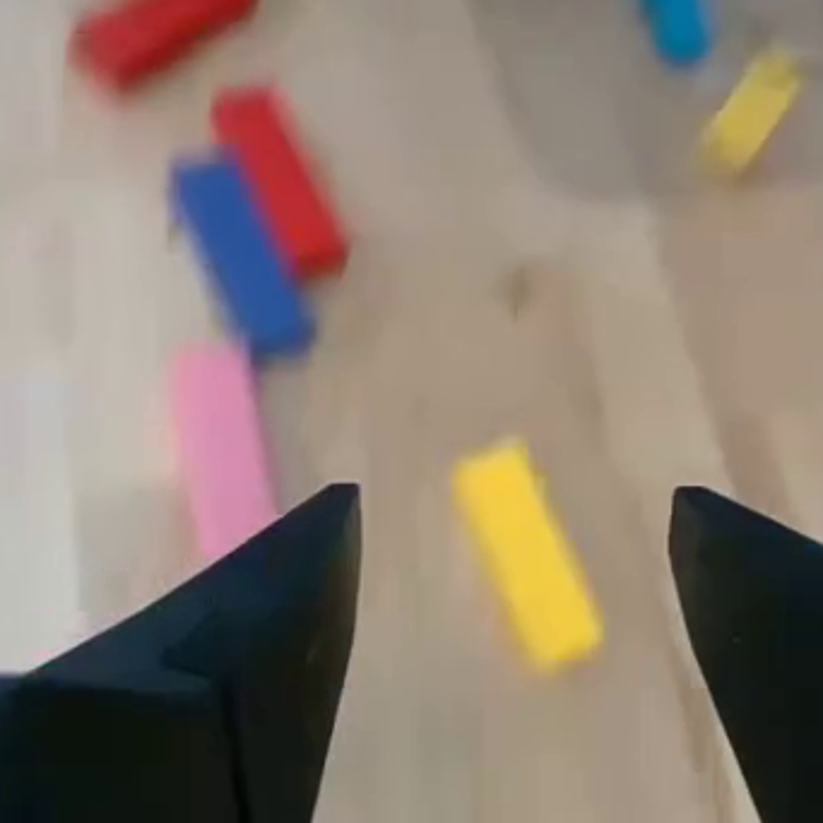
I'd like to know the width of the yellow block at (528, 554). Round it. approx. 3 centimeters
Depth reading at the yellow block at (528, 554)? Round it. approx. 26 centimeters
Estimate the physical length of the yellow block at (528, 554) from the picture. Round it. approx. 7 centimeters
